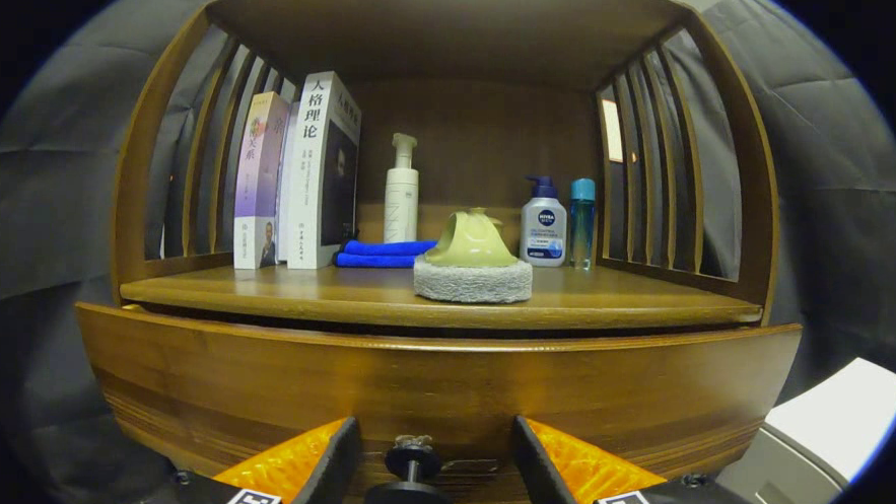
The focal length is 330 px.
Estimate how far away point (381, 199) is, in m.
0.499
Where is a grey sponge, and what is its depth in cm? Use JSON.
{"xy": [441, 283], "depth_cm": 18.9}
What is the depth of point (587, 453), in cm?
10.5
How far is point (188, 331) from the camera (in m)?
0.135
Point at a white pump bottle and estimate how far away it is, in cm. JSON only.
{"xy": [401, 176], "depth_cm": 40.1}
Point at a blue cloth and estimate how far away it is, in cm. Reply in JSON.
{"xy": [401, 247], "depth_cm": 36.1}
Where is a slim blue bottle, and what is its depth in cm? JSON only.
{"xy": [581, 187], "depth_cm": 40.9}
